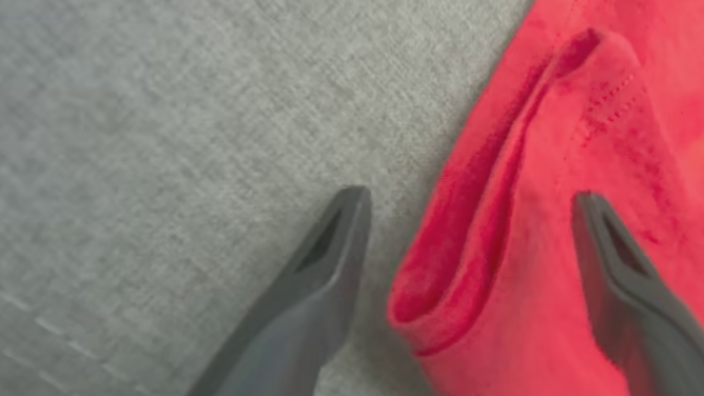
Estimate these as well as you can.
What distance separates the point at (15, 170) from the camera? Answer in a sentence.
Measured from the camera, the point at (15, 170) is 0.088 metres away.
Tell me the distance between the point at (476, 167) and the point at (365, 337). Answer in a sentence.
The 3D distance between the point at (476, 167) and the point at (365, 337) comes to 0.045 metres.
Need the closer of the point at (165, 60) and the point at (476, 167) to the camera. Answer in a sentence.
Between the point at (476, 167) and the point at (165, 60), the nearer to the camera turns out to be the point at (165, 60).
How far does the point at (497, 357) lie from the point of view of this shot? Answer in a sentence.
The z-distance from the camera to the point at (497, 357) is 0.114 metres.
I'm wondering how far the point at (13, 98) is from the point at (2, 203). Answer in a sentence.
In the real scene, the point at (2, 203) and the point at (13, 98) are separated by 0.016 metres, point to point.
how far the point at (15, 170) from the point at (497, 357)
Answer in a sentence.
The vector from the point at (15, 170) to the point at (497, 357) has a length of 0.097 metres.
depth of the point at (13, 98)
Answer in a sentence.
The camera sees the point at (13, 98) at a depth of 0.088 metres.
